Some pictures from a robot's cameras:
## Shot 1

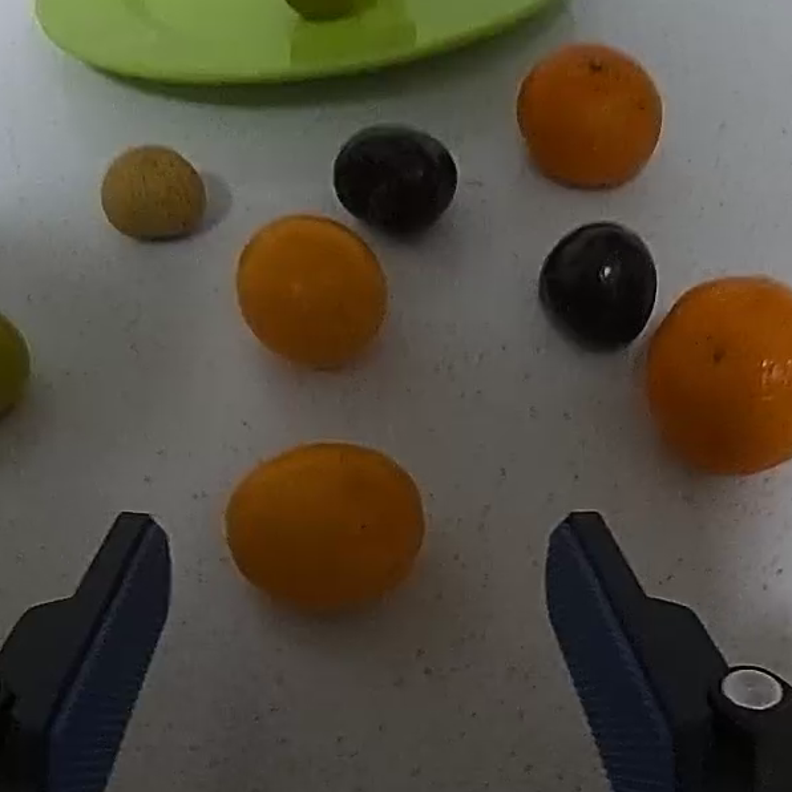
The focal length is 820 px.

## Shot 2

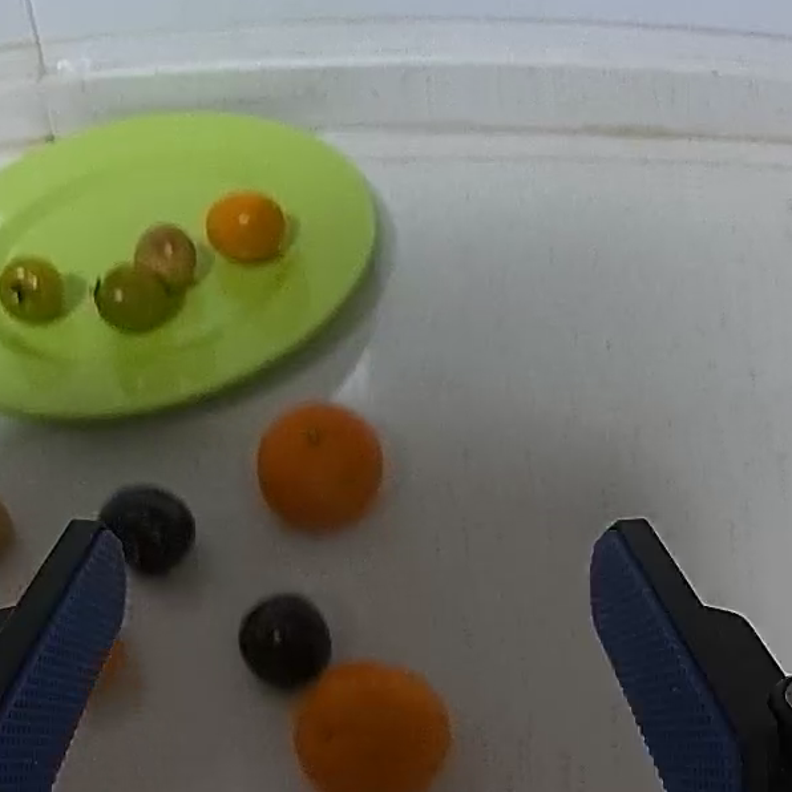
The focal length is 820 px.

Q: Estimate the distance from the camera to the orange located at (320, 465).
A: approx. 24.6 cm
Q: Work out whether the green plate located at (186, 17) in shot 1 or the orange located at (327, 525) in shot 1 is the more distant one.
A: the green plate
